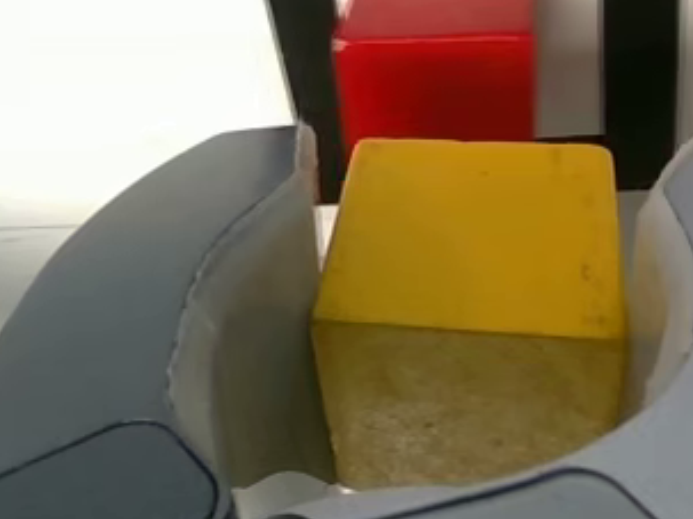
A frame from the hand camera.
Check which of the spot at pixel (470, 76) and the spot at pixel (442, 305) is farther from the camera.
Answer:
the spot at pixel (470, 76)
which one closer to camera, the spot at pixel (49, 138) or the spot at pixel (643, 117)?
Answer:
the spot at pixel (643, 117)
Can you tell how far the spot at pixel (284, 99) is from the camera?
Answer:
9.3in
The spot at pixel (511, 305) vs the spot at pixel (85, 172): is the first one farther from the camera? Yes or no?
Answer:
no
